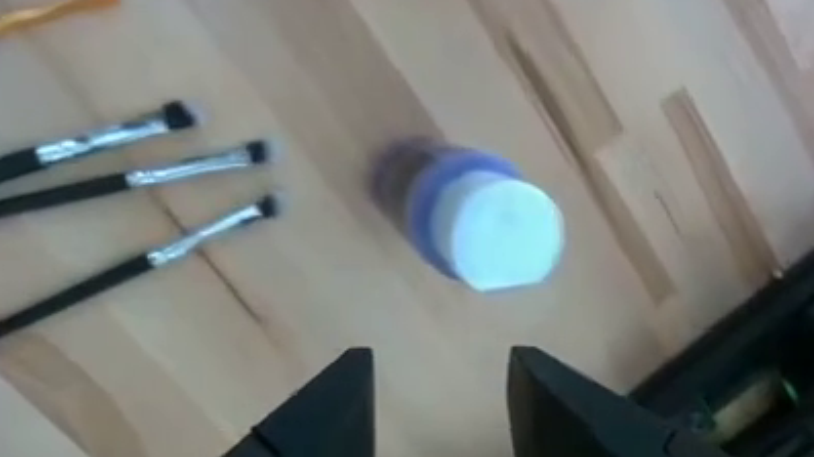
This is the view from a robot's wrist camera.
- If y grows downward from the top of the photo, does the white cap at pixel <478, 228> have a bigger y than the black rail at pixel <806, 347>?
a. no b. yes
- a
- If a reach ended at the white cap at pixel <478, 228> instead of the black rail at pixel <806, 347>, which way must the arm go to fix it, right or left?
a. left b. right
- b
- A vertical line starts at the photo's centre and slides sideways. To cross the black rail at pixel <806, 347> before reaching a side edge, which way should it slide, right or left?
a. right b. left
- a
